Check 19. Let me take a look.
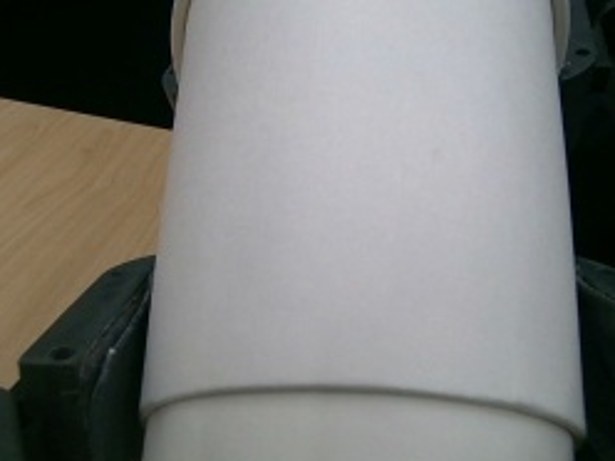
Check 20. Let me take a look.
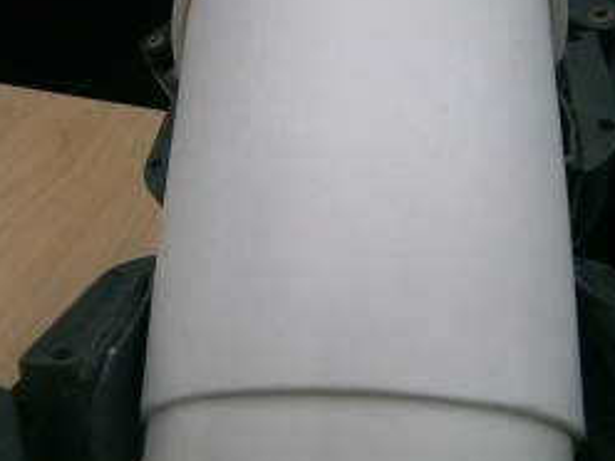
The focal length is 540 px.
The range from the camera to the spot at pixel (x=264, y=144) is 6.7 cm.
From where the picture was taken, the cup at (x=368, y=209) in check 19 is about 6.0 cm away.
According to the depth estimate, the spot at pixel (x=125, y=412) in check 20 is 7.5 cm from the camera.
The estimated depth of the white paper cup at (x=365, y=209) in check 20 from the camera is 6.3 cm.
